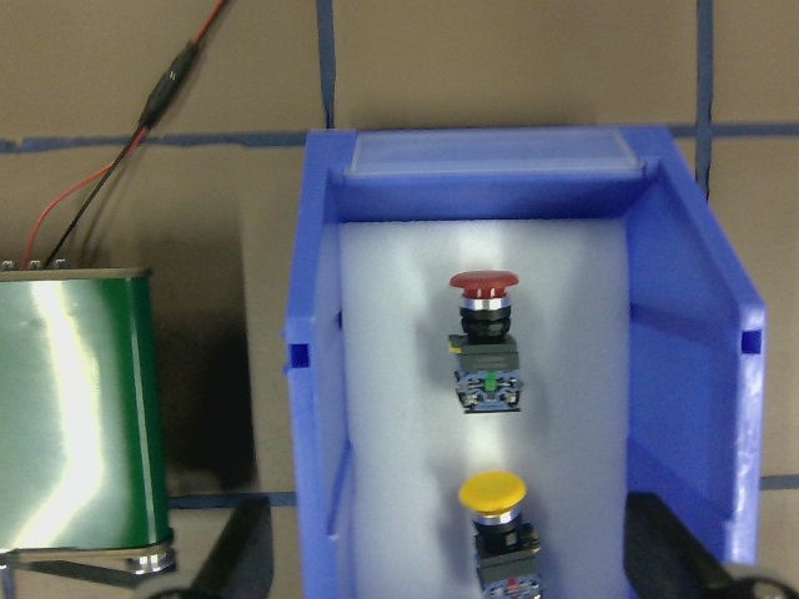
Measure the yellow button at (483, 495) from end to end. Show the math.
Actual size ≈ 3.8 cm
Edges: (461, 501), (525, 485)
Size in pixels = sqrt((525 - 461)^2 + (501 - 485)^2) = 66 px
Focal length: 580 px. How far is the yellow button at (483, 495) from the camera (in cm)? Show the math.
Distance = focal length * actual size / size in pixels = 580 * 3.8 / 66 = 33.4 cm
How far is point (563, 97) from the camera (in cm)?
36.6
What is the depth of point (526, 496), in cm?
36.0
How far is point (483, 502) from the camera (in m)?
0.330
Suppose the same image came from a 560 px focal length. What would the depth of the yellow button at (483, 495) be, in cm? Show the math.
Distance = focal length * actual size / size in pixels = 560 * 3.8 / 66 = 32.2 cm
